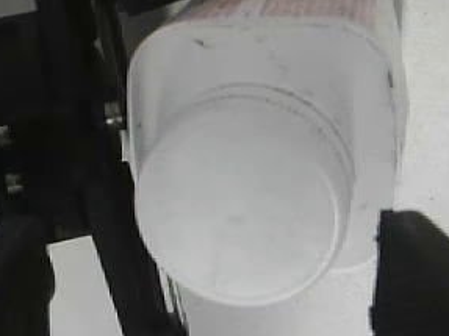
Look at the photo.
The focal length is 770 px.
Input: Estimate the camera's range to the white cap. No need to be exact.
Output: 13 cm
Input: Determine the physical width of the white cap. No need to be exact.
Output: 4 cm
